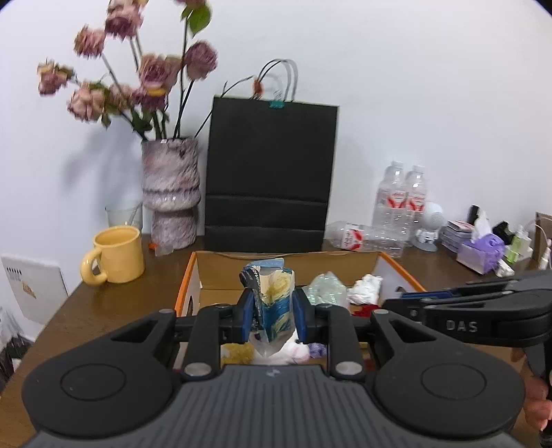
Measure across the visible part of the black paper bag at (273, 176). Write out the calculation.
True span ≈ 25.0 cm
Opposite edges: (206, 173), (331, 180)
Span in pixels = √((331 − 206)² + (180 − 173)²) = 125 px
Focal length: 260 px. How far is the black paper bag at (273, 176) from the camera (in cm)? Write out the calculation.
Depth = focal length × true span ÷ span in pixels = 260 × 25.0 ÷ 125 = 52.0 cm
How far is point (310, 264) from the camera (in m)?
0.427
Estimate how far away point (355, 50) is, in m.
0.506
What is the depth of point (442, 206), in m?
0.680
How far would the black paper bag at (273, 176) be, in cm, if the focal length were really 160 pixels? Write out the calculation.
Depth = focal length × true span ÷ span in pixels = 160 × 25.0 ÷ 125 = 32.0 cm
